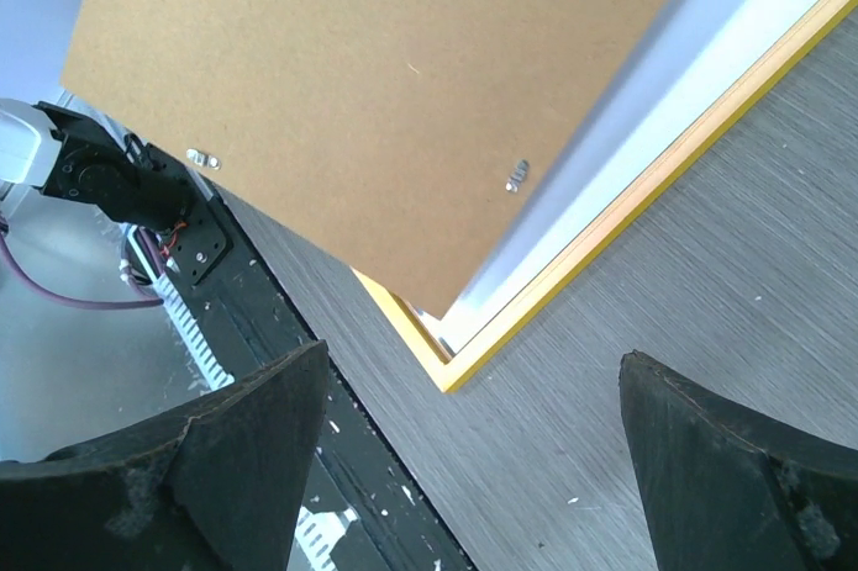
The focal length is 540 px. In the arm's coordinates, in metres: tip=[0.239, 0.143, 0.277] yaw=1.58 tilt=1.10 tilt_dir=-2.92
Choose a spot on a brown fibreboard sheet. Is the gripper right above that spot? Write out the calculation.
Brown fibreboard sheet: at (370, 107)
Spot straight below the gripper: (616, 380)
Gap right in the image ≈ -0.128 m
Gap up in the image ≈ 0.171 m
Image right, in the arm's axes = (cos(yaw), sin(yaw)) = (cos(1.58), sin(1.58)) = (-0.009, 1.000)
Image up, in the arm's axes = (-sin(yaw), cos(yaw)) = (-1.000, -0.009)
Move = gap right × image right + gap up × image up = -0.128 × (-0.009, 1.000) + 0.171 × (-1.000, -0.009) = (-0.170, -0.130) m
Goal = tip + move = (0.239, 0.143) + (-0.170, -0.130) = (0.069, 0.013) m
Length of the move = √((-0.170)² + (-0.130)²) = 0.214 m
Lined up (within 0.02 m)? 0.214 ≥ 0.02, so no
